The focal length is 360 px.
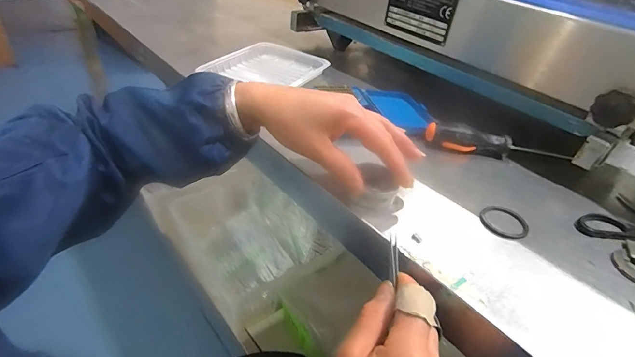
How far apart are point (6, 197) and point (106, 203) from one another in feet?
0.307

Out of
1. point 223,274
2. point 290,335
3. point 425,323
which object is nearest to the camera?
point 425,323

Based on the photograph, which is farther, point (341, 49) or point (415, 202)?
point (341, 49)

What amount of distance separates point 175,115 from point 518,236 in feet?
1.054

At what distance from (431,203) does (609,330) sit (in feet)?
0.512

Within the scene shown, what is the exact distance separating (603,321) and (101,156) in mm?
443

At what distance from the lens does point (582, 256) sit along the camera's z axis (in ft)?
1.017

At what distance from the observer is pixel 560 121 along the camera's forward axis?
42.6 cm

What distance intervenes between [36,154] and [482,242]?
38.5 cm

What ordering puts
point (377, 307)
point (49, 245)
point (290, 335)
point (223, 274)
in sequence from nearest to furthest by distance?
point (377, 307), point (49, 245), point (290, 335), point (223, 274)

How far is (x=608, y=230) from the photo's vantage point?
33.7 centimetres

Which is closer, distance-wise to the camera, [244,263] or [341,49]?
[341,49]

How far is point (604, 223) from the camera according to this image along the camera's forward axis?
0.343 meters

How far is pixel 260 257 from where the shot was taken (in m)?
0.875

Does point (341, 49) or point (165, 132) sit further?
point (341, 49)

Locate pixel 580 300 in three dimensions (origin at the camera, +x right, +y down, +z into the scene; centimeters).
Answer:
(20.0, 9.3, 27.5)

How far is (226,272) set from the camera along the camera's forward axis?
0.893 metres

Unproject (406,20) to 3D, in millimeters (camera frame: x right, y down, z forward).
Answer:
(128, -228, 519)

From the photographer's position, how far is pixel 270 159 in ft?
1.305

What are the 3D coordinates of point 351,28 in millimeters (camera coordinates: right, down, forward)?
(59, -262, 627)

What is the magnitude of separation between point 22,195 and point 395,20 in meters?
0.497

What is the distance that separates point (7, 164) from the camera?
278mm

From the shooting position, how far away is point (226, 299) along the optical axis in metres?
0.798
